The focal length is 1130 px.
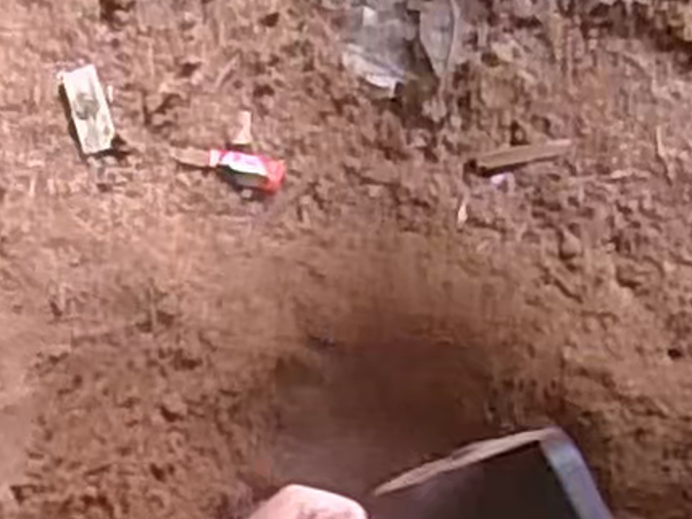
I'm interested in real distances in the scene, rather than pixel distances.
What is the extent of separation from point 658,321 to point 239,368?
0.813 ft

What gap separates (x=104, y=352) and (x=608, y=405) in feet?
0.937

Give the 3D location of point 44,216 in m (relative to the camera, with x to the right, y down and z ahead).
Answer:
(-0.186, -0.026, 0.684)

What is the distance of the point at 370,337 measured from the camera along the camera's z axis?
0.631 metres

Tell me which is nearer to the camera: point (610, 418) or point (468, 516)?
point (468, 516)

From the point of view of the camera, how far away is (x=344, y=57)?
73.0cm

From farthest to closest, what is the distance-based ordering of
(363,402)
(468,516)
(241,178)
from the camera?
1. (241,178)
2. (363,402)
3. (468,516)

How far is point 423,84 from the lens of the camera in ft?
2.372

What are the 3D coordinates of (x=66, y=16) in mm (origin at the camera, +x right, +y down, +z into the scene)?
(-190, -165, 751)

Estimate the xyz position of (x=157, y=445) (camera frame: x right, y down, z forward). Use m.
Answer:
(-0.102, 0.100, 0.613)

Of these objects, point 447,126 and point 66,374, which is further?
point 447,126

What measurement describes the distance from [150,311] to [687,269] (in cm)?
31.9

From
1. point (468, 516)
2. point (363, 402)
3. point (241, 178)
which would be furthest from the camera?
point (241, 178)

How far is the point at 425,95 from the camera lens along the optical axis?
720 millimetres

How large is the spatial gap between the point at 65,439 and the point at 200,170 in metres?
0.183

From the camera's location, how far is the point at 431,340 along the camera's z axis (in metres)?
0.633

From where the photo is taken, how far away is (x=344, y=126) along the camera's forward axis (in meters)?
0.711

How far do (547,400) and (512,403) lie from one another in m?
0.021

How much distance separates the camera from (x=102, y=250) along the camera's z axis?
66.8 cm

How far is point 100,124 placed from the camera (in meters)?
0.716

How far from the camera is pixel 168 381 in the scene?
63.3 cm

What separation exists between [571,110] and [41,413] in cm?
37.6

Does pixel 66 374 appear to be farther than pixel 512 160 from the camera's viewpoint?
No
